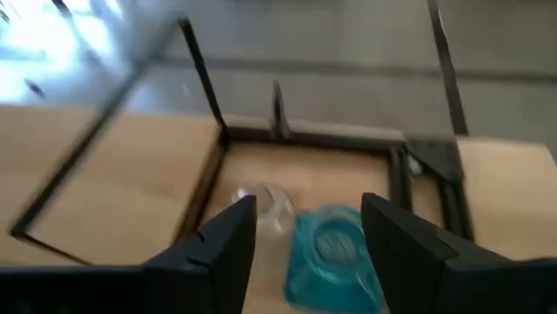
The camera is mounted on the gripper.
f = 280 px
[INFO] the surface at x=498, y=96 depth estimate (metres): 1.47
[INFO] the surface at x=486, y=117 camera distance (metres): 1.40
[INFO] more distant of the surface at x=308, y=58 / the surface at x=463, y=244: surface at x=308, y=58
[INFO] the surface at x=37, y=108/the surface at x=45, y=182 farther from lens: surface at x=37, y=108
[INFO] the surface at x=394, y=115 observed depth (metres): 1.45
[INFO] true distance the surface at x=394, y=115 to the surface at x=486, y=117 (metres): 0.44
